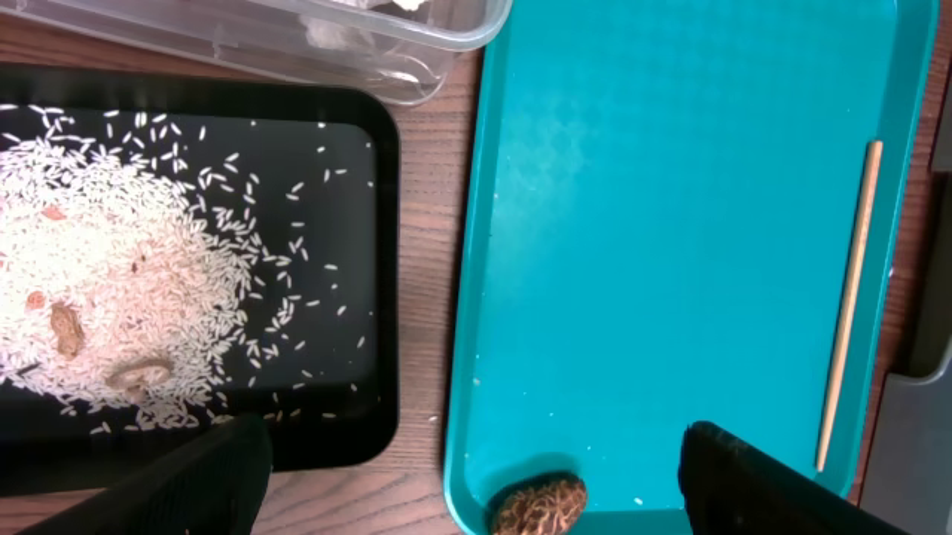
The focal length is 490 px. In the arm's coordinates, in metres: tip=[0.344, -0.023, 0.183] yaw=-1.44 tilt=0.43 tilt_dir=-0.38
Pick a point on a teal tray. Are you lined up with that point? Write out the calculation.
Teal tray: pixel (682, 113)
Spot straight below the gripper: (403, 299)
Gap right in the image ≈ 0.174 m
Gap up in the image ≈ 0.116 m
Image right, in the arm's axes = (cos(yaw), sin(yaw)) = (cos(-1.44), sin(-1.44)) = (0.130, -0.991)
Image up, in the arm's axes = (-sin(yaw), cos(yaw)) = (0.991, 0.130)
Move = gap right * image right + gap up * image up = 0.174 * (0.130, -0.991) + 0.116 * (0.991, 0.130) = (0.138, -0.157) m
New position = tip + move = (0.344, -0.023) + (0.138, -0.157) = (0.482, -0.180) m
Distance to move = sqrt(0.138^2 + (-0.157)^2) = 0.209 m
Lined up (within 0.02 m)? 0.209 >= 0.02, so no
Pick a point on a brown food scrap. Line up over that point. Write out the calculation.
Brown food scrap: pixel (64, 320)
Spot straight below the gripper: (403, 299)
Gap right in the image ≈ -0.167 m
Gap up in the image ≈ -0.006 m
Image right, in the arm's axes = (cos(yaw), sin(yaw)) = (cos(-1.44), sin(-1.44)) = (0.130, -0.991)
Image up, in the arm's axes = (-sin(yaw), cos(yaw)) = (0.991, 0.130)
Move = gap right * image right + gap up * image up = -0.167 * (0.130, -0.991) + (-0.006) * (0.991, 0.130) = (-0.028, 0.165) m
New position = tip + move = (0.344, -0.023) + (-0.028, 0.165) = (0.316, 0.142) m
Distance to move = sqrt((-0.028)^2 + 0.165^2) = 0.167 m
Lined up before moving (within 0.02 m)? 0.167 >= 0.02, so no
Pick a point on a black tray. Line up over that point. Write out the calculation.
Black tray: pixel (54, 459)
Spot straight below the gripper: (403, 299)
Gap right in the image ≈ -0.175 m
Gap up in the image ≈ -0.077 m
Image right, in the arm's axes = (cos(yaw), sin(yaw)) = (cos(-1.44), sin(-1.44)) = (0.130, -0.991)
Image up, in the arm's axes = (-sin(yaw), cos(yaw)) = (0.991, 0.130)
Move = gap right * image right + gap up * image up = -0.175 * (0.130, -0.991) + (-0.077) * (0.991, 0.130) = (-0.099, 0.163) m
New position = tip + move = (0.344, -0.023) + (-0.099, 0.163) = (0.245, 0.140) m
Distance to move = sqrt((-0.099)^2 + 0.163^2) = 0.191 m
Lined up before moving (within 0.02 m)? 0.191 >= 0.02, so no
